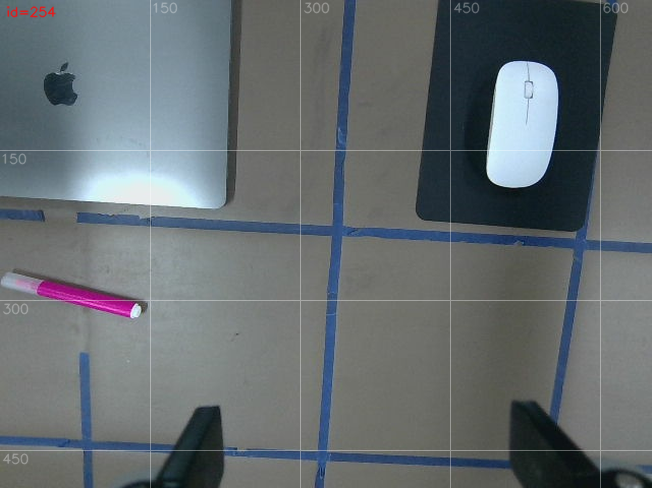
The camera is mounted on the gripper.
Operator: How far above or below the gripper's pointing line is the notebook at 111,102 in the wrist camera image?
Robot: 15.6 cm up
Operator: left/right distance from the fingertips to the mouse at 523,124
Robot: 16.1 cm right
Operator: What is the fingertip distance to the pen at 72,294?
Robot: approx. 39.6 cm
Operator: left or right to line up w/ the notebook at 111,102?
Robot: left
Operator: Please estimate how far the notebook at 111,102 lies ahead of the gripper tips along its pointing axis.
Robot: approx. 29.0 cm
